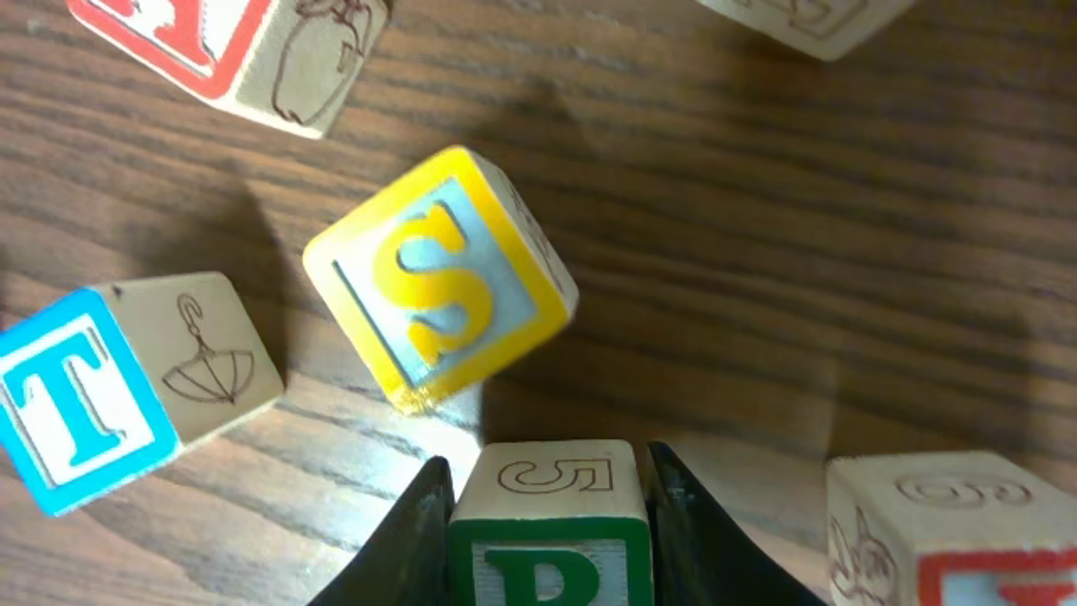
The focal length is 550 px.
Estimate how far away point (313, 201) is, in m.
0.110
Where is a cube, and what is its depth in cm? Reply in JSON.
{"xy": [137, 367], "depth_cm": 8.5}
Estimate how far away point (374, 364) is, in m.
0.080
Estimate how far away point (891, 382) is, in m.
0.100
